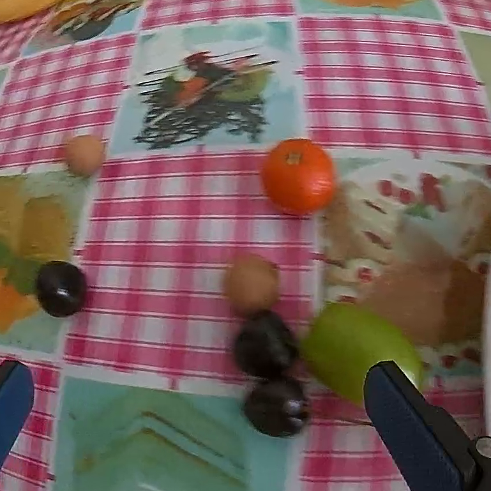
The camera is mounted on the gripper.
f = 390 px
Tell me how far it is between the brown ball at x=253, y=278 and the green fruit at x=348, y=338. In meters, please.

0.049

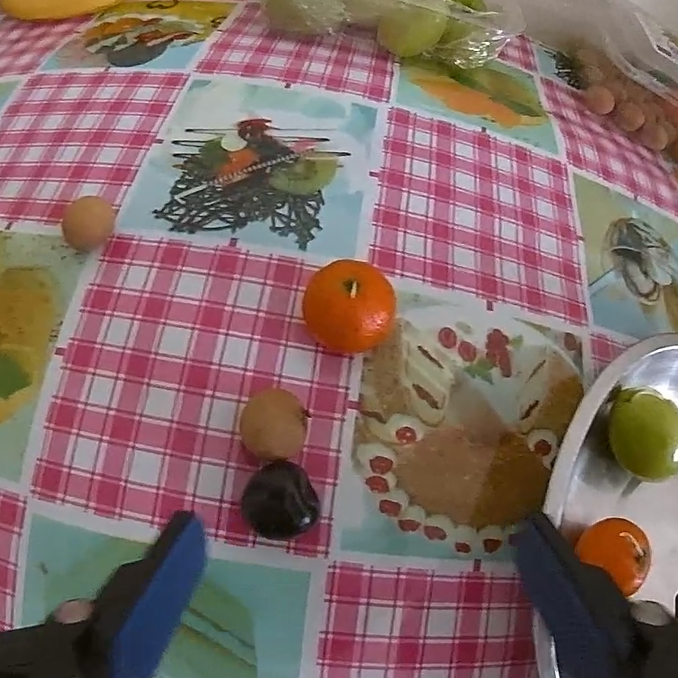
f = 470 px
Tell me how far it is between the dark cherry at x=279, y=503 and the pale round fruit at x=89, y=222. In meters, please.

0.147

